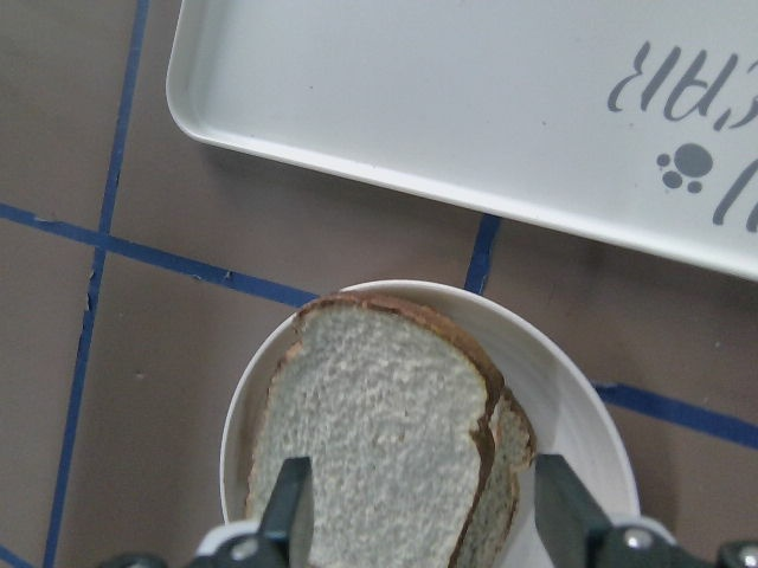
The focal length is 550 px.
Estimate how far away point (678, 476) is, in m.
0.229
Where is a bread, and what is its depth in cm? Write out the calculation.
Pixel: (415, 432)
Endpoints: (266, 409), (516, 474)
Apparent span = √((516 - 266)² + (474 - 409)²) = 258 px
Actual span ≈ 11.5 cm
Depth = focal length × actual span / apparent span = 550 × 11.5 / 258 = 24.5 cm
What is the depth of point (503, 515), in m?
0.240
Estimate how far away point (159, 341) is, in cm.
33.5
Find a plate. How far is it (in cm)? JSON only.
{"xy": [566, 413], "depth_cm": 23.0}
